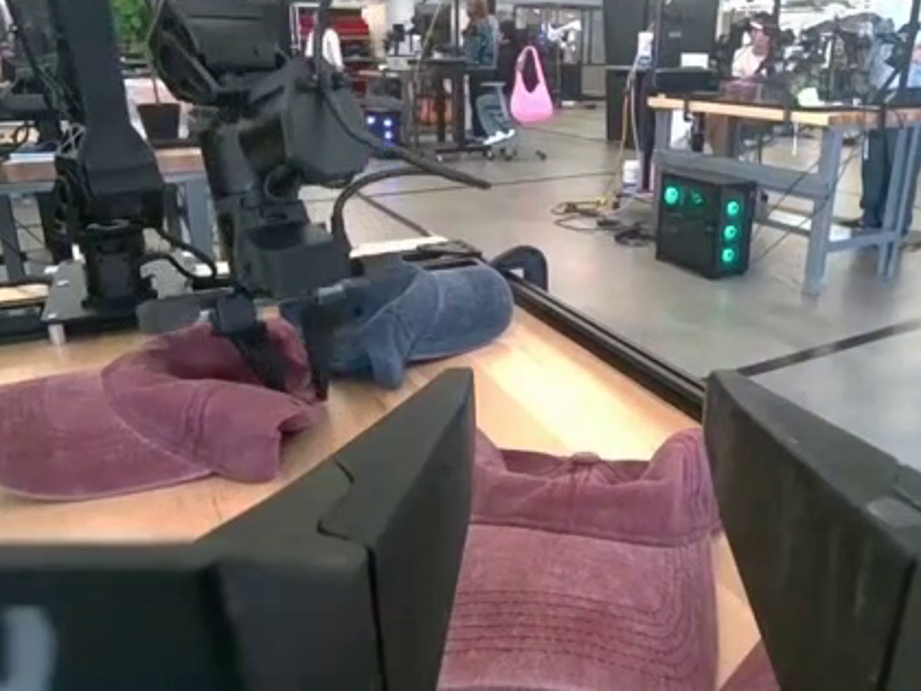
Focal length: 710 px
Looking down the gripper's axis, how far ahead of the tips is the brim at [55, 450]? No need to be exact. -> around 26 centimetres
